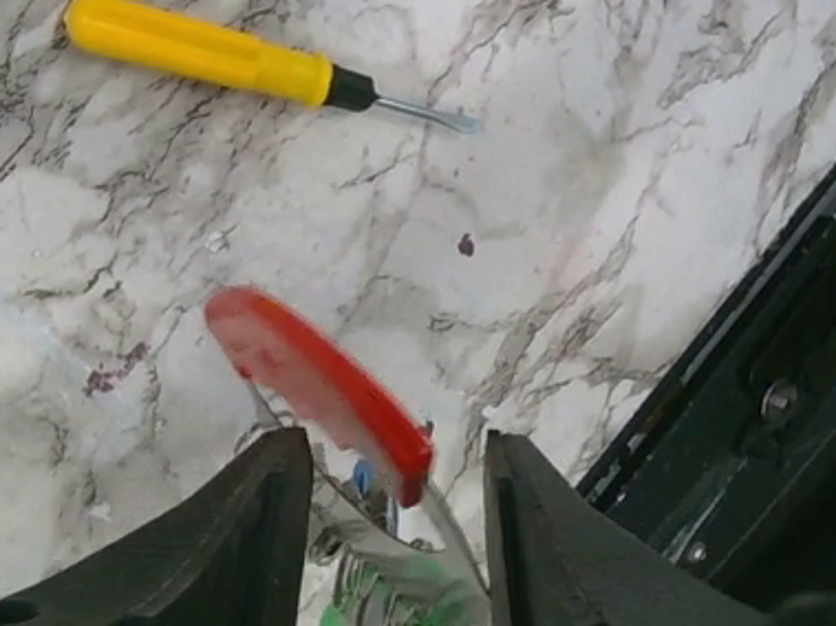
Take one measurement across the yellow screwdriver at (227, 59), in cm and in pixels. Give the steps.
Real span ≈ 15.2 cm
Edge pixels: (67, 14), (477, 131)
Apparent span = √((477 - 67)² + (131 - 14)²) = 426 px
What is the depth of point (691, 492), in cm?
47.9
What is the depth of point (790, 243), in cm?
47.6
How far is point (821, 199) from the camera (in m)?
0.48
